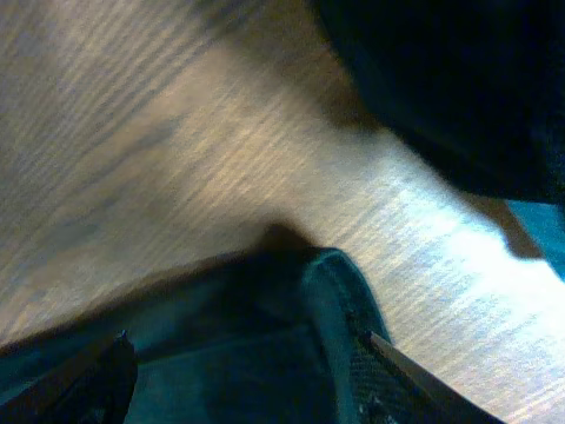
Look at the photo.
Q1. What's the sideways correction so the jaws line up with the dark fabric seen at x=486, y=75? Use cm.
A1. 4.1 centimeters right

